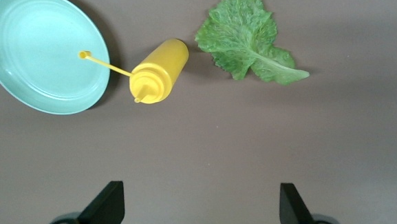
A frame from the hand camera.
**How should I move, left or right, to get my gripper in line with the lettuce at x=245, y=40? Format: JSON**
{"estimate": "right"}

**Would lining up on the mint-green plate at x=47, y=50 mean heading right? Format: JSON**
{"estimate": false}

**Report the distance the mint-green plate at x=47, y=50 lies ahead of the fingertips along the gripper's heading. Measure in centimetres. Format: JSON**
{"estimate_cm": 27.9}

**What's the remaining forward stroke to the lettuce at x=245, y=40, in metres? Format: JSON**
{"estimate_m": 0.237}

